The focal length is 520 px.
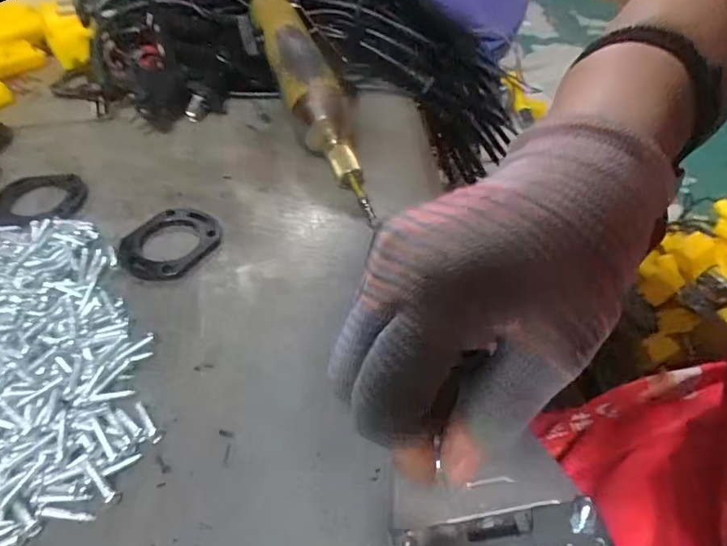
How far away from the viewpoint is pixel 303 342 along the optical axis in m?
0.261

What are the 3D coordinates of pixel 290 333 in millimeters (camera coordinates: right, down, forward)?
(-38, 31, 263)

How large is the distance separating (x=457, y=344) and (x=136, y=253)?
22.3 centimetres

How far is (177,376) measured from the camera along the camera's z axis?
9.64 inches

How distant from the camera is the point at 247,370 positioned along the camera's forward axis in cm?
24.9

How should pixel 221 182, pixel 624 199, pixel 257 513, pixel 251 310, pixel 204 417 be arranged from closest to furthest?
pixel 624 199, pixel 257 513, pixel 204 417, pixel 251 310, pixel 221 182

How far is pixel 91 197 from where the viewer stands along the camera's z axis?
1.097 feet

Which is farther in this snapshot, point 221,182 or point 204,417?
point 221,182

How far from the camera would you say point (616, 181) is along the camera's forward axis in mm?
169

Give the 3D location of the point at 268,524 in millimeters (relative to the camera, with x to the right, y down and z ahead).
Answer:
(-37, 97, 200)

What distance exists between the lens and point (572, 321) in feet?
0.523

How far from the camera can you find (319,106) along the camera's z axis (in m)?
0.340

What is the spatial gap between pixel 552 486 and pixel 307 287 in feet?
0.515

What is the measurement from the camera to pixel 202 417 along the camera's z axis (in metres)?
0.230

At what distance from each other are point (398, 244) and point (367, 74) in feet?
0.991

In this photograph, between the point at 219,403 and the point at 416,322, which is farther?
the point at 219,403

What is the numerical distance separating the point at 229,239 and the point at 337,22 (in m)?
0.227

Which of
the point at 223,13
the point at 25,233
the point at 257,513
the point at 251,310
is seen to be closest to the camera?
the point at 257,513

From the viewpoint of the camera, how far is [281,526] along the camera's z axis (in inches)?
7.86

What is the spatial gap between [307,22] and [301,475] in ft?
1.079

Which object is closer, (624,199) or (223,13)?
(624,199)

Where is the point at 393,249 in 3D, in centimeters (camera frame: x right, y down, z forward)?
(0.9, -0.8, 16.2)

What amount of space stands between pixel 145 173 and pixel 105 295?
12.4cm
